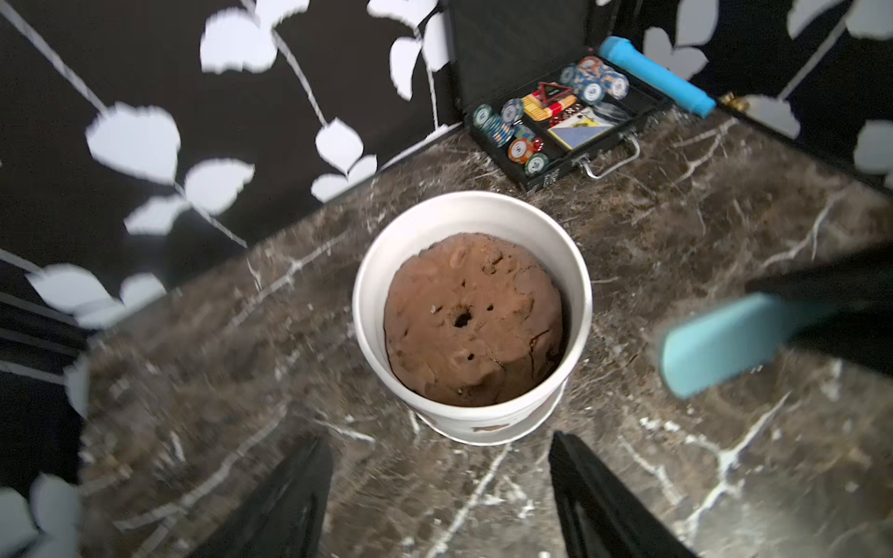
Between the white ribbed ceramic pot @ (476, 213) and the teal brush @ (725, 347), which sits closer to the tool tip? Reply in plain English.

That would be the teal brush.

